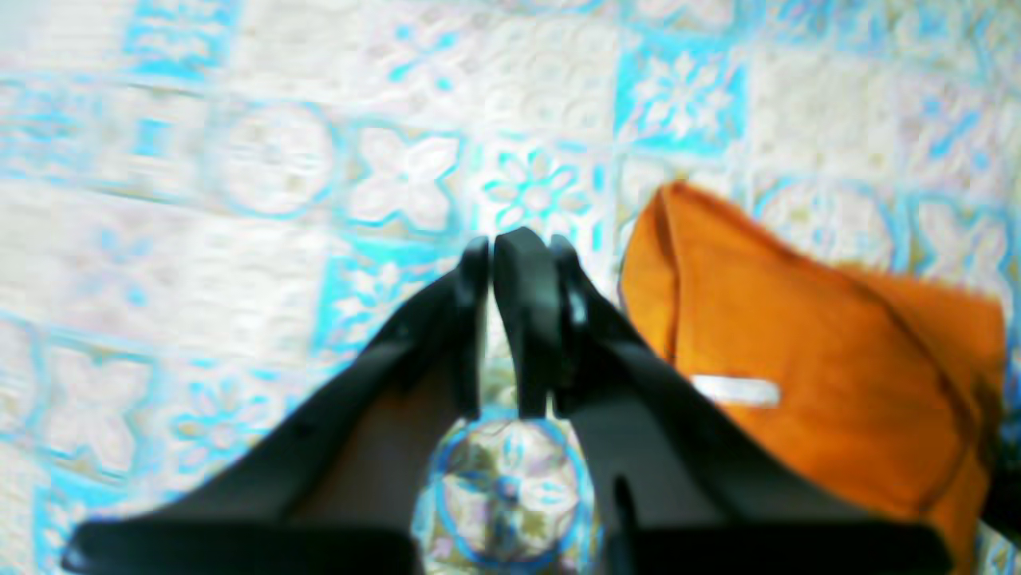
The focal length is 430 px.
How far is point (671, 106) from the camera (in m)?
0.27
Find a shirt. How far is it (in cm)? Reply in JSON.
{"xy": [798, 336], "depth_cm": 24.8}
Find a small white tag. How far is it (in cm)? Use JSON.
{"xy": [735, 390], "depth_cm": 24.4}
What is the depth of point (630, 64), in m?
0.28
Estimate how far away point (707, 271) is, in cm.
25.3
